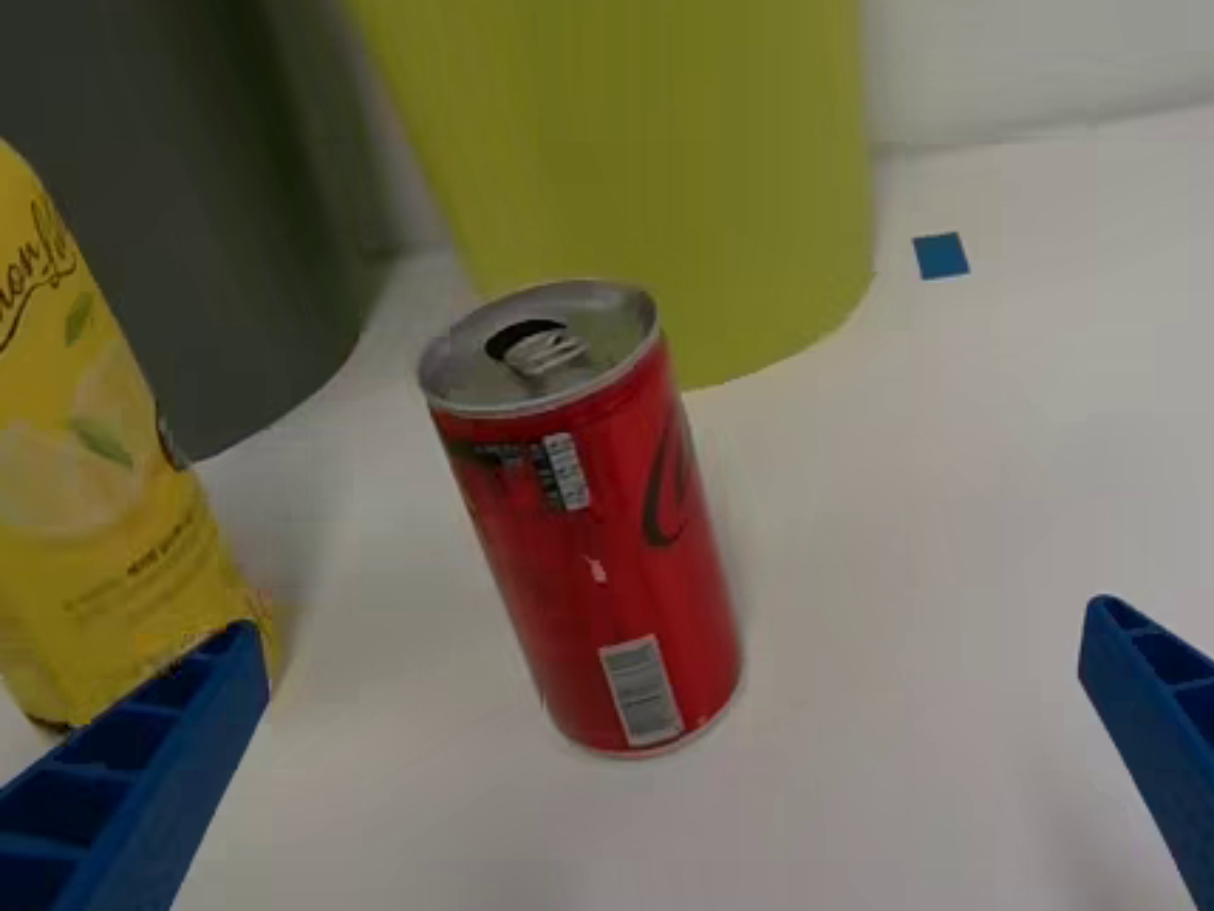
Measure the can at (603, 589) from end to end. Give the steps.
Actual size ≈ 11.2 cm
Opposite edges: (524, 293), (647, 752)
Size in pixels = √((647 − 524)² + (752 − 293)²) = 475 px
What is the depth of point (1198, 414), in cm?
32.9
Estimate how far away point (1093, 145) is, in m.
0.509
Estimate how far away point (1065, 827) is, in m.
0.226
